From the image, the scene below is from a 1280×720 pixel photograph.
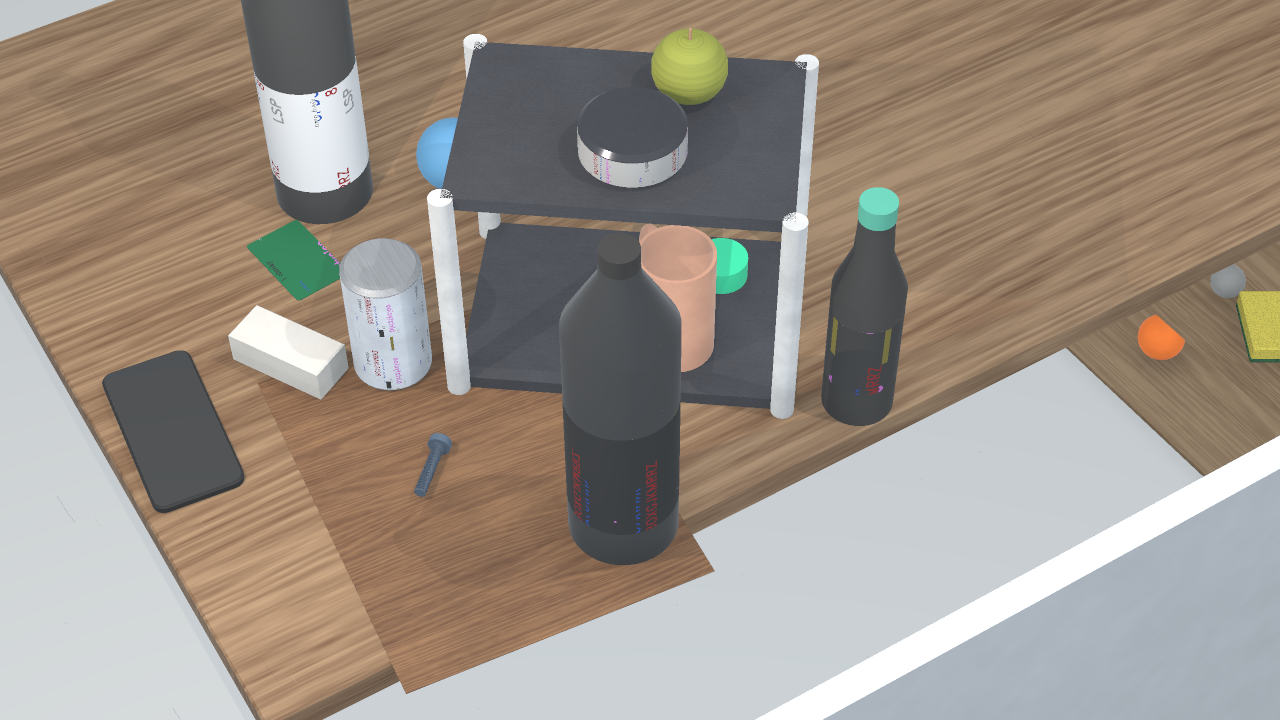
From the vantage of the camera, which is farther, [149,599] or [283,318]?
[149,599]

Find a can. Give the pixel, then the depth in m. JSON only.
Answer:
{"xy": [632, 137], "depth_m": 1.634}

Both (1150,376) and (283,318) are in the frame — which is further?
(1150,376)

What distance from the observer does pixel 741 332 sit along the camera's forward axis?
72.07 inches

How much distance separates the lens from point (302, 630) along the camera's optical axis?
164.8 cm

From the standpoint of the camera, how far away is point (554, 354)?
181.5 centimetres

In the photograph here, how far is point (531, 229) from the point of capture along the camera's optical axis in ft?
6.274

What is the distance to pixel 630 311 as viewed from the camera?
1497mm

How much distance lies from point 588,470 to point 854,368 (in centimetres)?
25.3

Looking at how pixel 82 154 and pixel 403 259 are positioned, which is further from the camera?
pixel 82 154

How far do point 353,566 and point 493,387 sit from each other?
0.686 ft

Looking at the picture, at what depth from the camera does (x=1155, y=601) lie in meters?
1.371

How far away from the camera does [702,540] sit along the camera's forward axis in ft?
8.829

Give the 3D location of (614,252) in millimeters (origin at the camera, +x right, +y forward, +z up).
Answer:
(-18, 1479, 74)

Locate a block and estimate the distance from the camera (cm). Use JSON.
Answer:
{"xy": [288, 352], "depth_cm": 179.0}

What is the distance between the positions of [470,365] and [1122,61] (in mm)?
727

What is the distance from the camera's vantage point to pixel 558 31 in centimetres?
211.0

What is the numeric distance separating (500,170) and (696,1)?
1.795 feet

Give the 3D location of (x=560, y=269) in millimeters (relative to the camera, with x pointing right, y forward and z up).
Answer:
(-69, 1880, 79)
